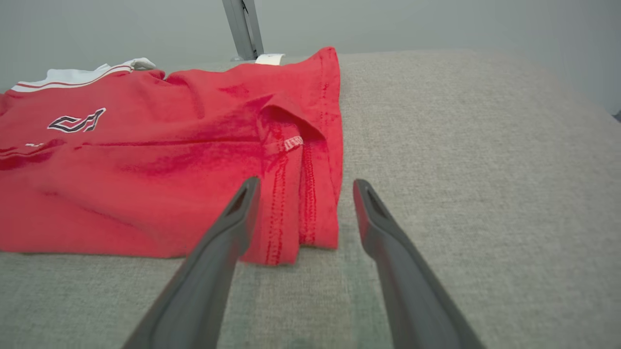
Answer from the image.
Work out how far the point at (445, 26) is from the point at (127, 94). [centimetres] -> 59.8 centimeters
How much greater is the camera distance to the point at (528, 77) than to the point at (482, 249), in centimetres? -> 11.0 centimeters
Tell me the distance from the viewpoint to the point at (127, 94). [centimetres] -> 22.2 centimeters
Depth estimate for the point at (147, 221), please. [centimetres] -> 12.6 centimeters
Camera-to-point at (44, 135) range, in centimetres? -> 18.7 centimeters
